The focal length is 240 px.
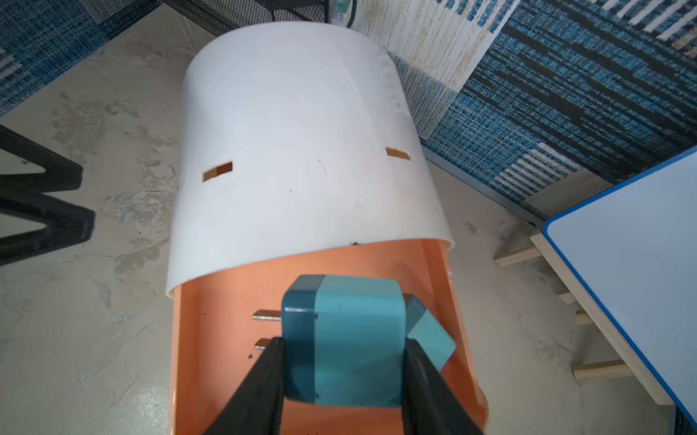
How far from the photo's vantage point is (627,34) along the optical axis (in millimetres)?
249

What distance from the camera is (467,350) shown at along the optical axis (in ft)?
0.557

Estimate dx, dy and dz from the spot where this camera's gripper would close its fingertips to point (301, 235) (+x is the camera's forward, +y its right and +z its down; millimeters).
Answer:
(33, -23, -41)

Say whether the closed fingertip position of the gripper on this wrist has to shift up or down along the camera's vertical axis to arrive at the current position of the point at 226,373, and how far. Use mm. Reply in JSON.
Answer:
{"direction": "down", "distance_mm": 51}

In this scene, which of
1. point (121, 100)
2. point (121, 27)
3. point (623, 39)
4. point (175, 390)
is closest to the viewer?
point (175, 390)

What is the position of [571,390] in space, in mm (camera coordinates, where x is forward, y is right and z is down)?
(363, 338, 243)

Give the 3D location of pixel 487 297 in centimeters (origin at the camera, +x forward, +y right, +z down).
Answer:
(39.2, 22.9, 12.3)

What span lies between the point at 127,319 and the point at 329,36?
0.404m

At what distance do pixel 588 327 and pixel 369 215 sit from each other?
491 millimetres

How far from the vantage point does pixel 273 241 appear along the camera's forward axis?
0.416ft

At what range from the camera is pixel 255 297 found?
185 millimetres

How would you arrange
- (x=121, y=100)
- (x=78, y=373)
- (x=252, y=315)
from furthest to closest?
(x=121, y=100)
(x=78, y=373)
(x=252, y=315)

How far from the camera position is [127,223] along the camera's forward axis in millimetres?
365

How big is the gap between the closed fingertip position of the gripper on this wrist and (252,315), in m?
0.111

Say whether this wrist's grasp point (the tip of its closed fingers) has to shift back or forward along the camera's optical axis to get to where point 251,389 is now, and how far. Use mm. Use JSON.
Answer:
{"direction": "back", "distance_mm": 26}

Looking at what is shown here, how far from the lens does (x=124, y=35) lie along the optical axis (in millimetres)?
470

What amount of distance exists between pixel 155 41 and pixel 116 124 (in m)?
0.186

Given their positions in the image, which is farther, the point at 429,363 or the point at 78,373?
the point at 78,373

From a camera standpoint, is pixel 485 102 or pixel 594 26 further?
pixel 485 102

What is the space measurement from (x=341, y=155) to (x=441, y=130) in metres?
0.372

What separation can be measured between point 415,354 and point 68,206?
0.170m

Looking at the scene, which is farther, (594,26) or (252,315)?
(594,26)

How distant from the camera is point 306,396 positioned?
85 millimetres

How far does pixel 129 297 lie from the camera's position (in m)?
0.335

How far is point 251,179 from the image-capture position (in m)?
0.140

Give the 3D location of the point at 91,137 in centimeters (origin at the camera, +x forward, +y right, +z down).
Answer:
(39.9, -41.4, -12.0)

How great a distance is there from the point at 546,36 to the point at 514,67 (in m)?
0.043
